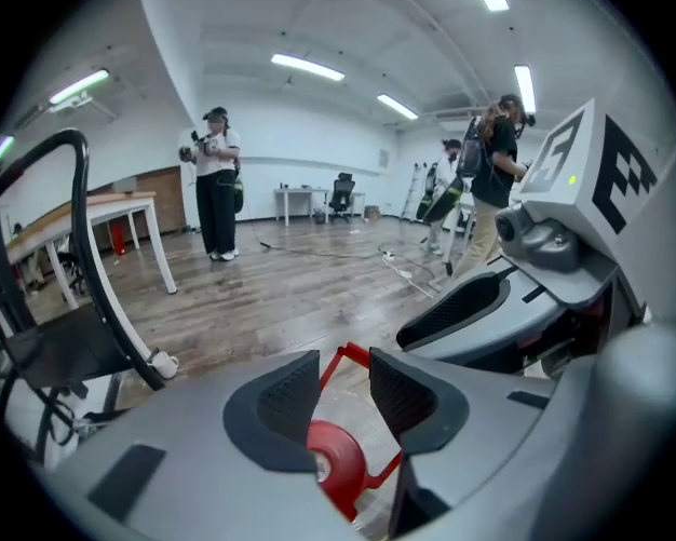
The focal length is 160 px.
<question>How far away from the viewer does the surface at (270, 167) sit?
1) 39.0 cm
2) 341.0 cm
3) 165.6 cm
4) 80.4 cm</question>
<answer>2)</answer>
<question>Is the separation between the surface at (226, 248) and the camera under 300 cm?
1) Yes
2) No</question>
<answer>1)</answer>
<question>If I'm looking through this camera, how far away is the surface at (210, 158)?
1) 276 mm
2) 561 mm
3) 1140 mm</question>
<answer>3)</answer>
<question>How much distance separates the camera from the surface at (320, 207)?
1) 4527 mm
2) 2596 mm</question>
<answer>1)</answer>
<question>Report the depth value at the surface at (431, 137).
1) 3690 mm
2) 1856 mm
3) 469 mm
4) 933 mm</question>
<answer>1)</answer>
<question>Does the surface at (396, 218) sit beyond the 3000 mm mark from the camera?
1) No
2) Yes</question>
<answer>2)</answer>
